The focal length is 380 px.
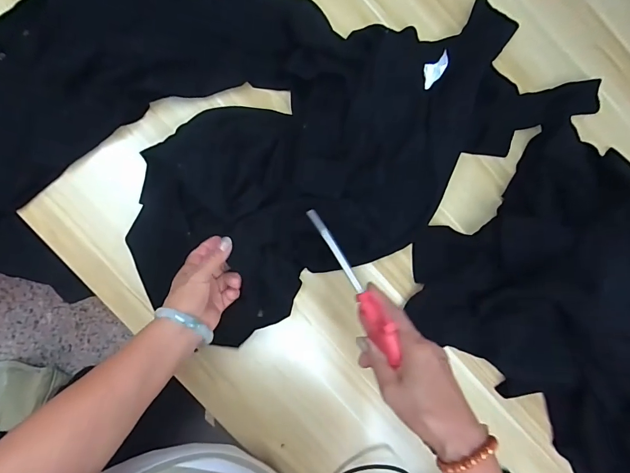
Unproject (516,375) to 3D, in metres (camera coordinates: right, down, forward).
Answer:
(0.297, 0.206, 0.581)

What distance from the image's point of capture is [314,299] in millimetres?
551

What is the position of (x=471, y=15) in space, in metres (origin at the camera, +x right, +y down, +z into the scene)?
(0.246, -0.352, 0.615)

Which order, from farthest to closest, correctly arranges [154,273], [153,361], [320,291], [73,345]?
[73,345], [320,291], [154,273], [153,361]

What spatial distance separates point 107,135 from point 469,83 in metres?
0.523

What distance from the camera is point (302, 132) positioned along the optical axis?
1.657ft

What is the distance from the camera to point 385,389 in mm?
354

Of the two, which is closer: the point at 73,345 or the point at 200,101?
the point at 200,101

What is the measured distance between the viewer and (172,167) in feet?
1.673

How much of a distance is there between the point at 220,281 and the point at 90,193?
219mm

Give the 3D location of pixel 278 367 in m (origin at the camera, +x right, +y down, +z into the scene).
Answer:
(-0.054, 0.188, 0.539)

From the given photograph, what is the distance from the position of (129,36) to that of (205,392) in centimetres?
49.8

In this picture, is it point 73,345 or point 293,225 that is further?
point 73,345

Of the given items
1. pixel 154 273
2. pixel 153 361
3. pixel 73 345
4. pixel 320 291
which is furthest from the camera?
pixel 73 345

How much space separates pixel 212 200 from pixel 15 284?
3.334 feet

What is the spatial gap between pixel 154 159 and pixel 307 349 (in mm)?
345

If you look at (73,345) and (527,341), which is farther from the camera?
(73,345)

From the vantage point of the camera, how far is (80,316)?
116.0cm

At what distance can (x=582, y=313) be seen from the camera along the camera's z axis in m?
0.518

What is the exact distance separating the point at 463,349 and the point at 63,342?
1177 mm

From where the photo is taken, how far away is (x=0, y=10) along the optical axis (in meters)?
0.477

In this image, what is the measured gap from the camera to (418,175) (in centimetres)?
55.9

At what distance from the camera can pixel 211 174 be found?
0.511m
